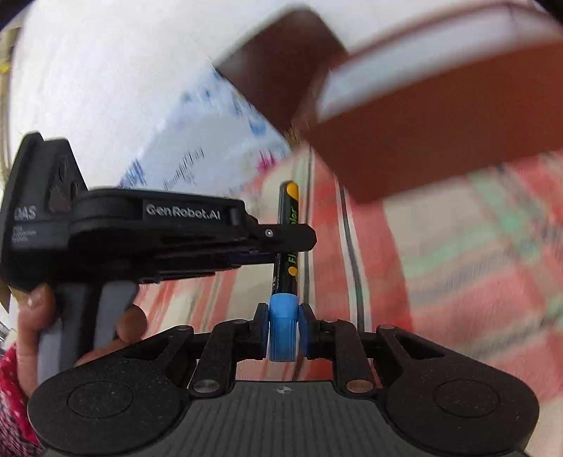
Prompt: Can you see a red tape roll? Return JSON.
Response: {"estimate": false}

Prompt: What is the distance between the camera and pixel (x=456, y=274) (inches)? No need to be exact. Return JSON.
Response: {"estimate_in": 5}

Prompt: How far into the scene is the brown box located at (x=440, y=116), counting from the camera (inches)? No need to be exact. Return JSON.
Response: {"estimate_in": 6}

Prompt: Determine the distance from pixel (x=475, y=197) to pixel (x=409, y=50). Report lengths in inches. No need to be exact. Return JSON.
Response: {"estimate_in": 9}

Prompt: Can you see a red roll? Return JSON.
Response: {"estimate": false}

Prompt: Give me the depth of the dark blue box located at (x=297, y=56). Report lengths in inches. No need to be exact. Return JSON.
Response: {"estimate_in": null}

